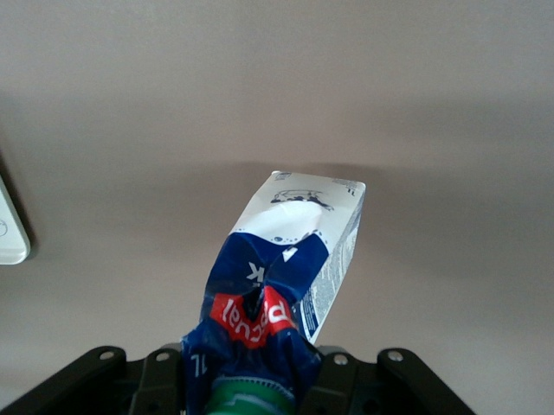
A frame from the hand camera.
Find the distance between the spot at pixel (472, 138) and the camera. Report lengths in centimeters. 31.0cm
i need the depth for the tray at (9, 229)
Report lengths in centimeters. 42.4cm
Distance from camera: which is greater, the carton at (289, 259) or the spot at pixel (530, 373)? the spot at pixel (530, 373)
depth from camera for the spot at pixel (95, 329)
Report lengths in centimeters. 49.2cm
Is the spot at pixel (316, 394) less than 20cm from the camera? yes
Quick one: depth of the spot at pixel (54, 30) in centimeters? 31.5cm
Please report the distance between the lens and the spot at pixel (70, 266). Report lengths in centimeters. 44.4cm
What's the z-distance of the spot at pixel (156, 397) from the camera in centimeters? 8.9cm
